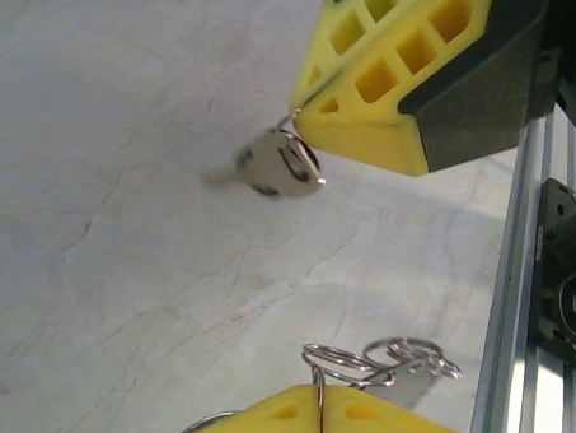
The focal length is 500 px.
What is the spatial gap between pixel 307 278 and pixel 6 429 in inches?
6.42

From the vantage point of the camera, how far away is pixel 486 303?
1.105ft

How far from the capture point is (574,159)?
1.719 feet

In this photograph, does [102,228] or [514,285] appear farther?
[514,285]

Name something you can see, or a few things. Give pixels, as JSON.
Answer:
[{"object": "keyring", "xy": [379, 369]}, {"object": "small silver key", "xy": [279, 164]}]

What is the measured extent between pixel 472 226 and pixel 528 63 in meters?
0.290

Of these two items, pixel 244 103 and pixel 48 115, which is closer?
pixel 48 115

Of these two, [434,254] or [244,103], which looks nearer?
[434,254]

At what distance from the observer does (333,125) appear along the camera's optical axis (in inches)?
5.22

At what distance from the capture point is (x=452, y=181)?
41.4cm

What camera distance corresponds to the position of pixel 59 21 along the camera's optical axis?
36.2 cm

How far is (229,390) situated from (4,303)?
0.109 meters

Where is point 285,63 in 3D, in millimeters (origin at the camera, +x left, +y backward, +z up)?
(2, -433, 132)

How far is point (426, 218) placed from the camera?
371mm

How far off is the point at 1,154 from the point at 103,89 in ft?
0.274

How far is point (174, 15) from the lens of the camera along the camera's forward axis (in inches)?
16.47

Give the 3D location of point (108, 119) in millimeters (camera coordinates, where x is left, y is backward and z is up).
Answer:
(112, -321, 61)

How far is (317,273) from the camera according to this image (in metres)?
0.302
